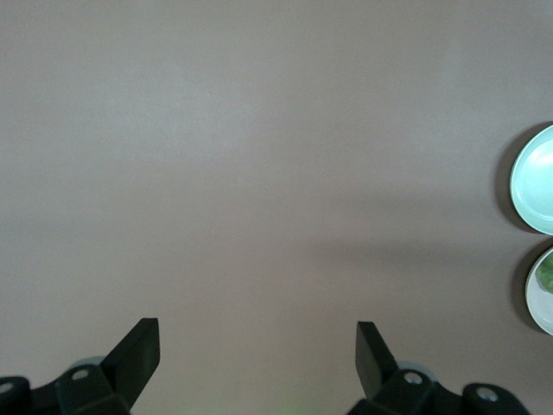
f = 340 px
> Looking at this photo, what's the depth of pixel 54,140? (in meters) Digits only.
0.604
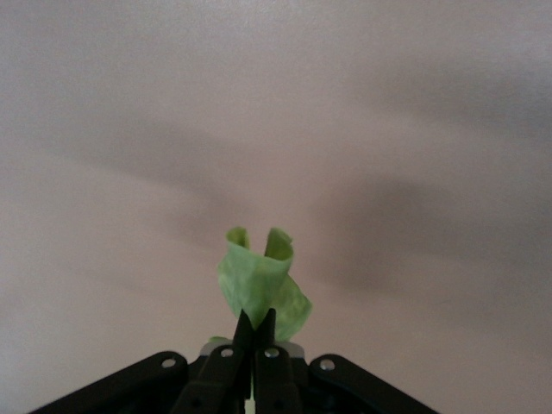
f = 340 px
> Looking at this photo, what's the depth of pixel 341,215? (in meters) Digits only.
0.295
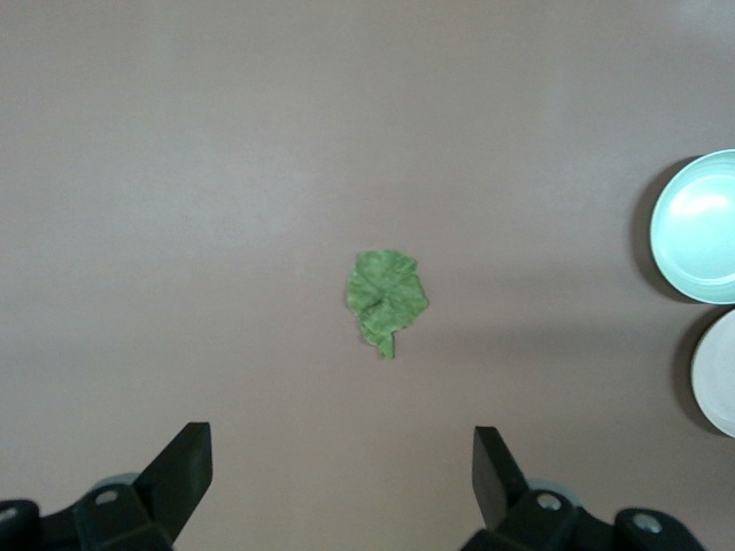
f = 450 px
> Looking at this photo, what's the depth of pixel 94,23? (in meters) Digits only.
0.579
